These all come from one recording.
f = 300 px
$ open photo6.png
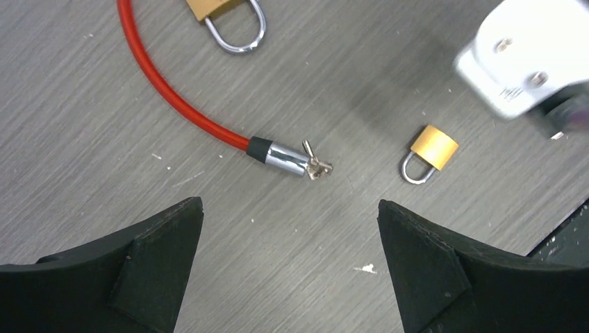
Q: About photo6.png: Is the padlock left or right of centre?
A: right
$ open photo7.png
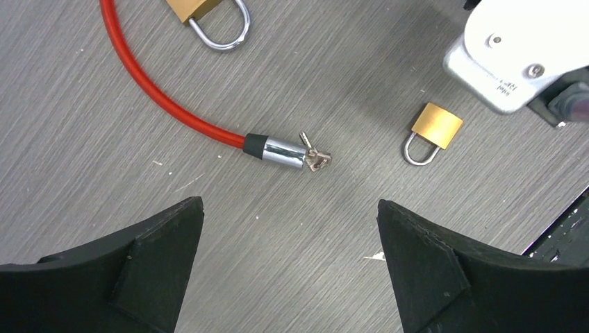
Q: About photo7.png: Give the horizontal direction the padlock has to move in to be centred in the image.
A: left
